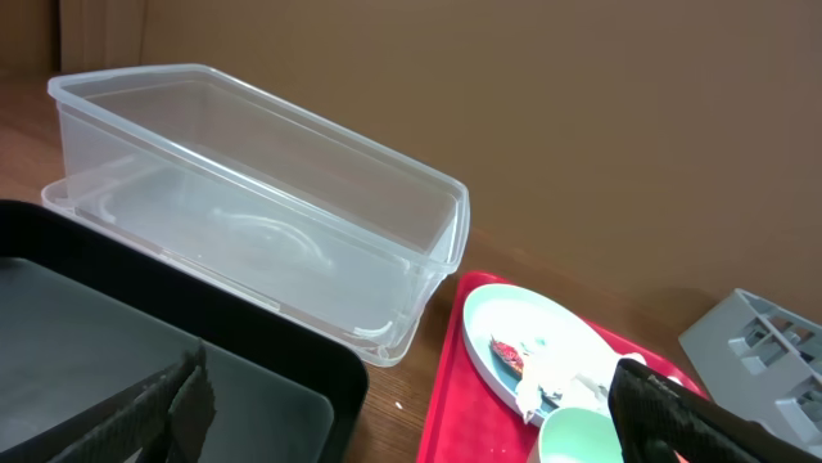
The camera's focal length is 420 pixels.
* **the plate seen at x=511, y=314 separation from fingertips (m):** 0.378
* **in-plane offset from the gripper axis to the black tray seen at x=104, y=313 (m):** left: 0.201 and down: 0.094
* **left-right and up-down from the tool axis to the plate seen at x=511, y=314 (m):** right: 0.109 and down: 0.206
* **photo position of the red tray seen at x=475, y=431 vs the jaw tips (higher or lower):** lower
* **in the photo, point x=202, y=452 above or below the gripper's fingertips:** below
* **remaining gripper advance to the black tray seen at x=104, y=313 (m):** 0.148
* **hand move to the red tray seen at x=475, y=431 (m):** right: 0.049, down: 0.199 and forward: 0.144
